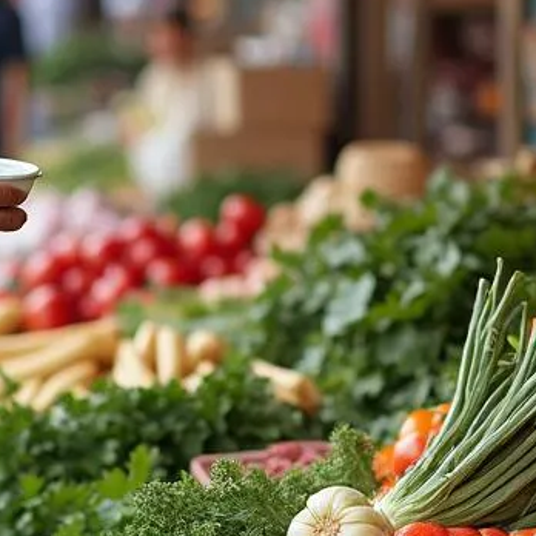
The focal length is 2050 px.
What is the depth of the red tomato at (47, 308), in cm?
629.3
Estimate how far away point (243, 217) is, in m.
7.21
